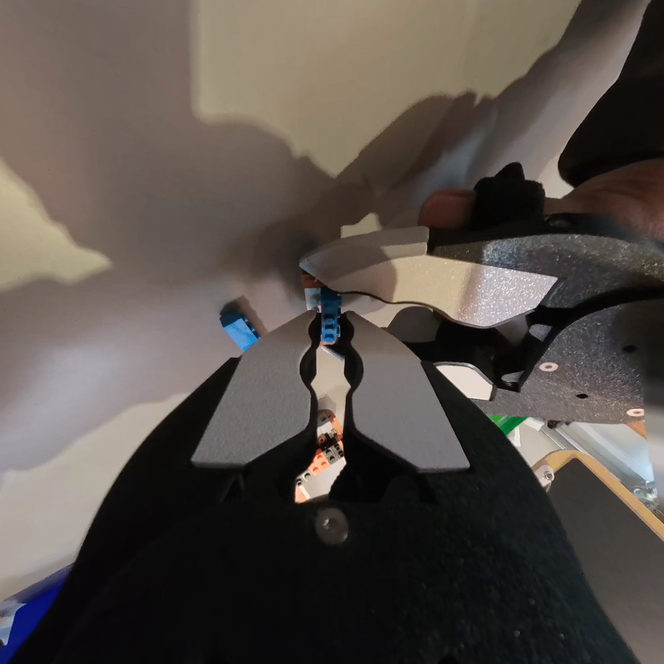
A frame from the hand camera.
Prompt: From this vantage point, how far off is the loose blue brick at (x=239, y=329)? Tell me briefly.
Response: From the viewpoint of this photo, the loose blue brick at (x=239, y=329) is 13.6 centimeters away.

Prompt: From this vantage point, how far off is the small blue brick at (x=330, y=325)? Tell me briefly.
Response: From the viewpoint of this photo, the small blue brick at (x=330, y=325) is 13.1 centimeters away.

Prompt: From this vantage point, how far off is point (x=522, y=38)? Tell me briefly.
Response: From the viewpoint of this photo, point (x=522, y=38) is 12.3 centimeters away.

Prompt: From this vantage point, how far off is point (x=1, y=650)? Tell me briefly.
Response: From the viewpoint of this photo, point (x=1, y=650) is 18.9 centimeters away.

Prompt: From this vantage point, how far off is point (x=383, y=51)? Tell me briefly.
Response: From the viewpoint of this photo, point (x=383, y=51) is 10.0 centimeters away.

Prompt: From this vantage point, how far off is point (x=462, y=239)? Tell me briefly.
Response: From the viewpoint of this photo, point (x=462, y=239) is 8.9 centimeters away.

